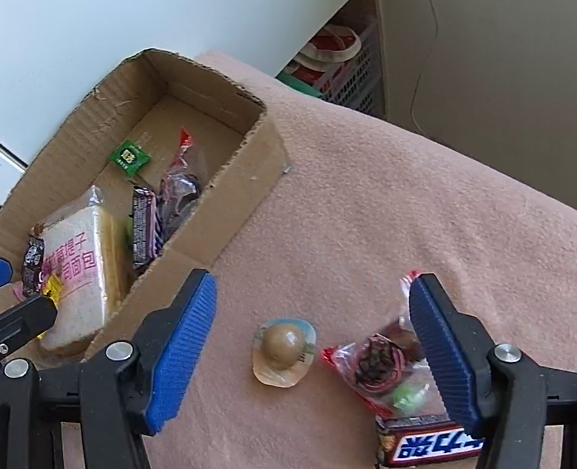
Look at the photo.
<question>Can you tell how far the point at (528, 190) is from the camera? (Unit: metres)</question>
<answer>0.215 metres.</answer>
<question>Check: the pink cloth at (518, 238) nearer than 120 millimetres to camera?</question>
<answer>Nope.</answer>
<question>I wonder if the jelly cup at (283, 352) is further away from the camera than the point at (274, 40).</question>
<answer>Nope.</answer>
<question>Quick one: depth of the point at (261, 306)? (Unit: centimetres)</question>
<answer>23.8 centimetres.</answer>
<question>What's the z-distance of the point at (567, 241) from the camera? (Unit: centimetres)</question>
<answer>19.2 centimetres.</answer>
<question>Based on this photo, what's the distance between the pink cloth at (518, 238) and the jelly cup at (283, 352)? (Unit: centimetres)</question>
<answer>16.0 centimetres.</answer>
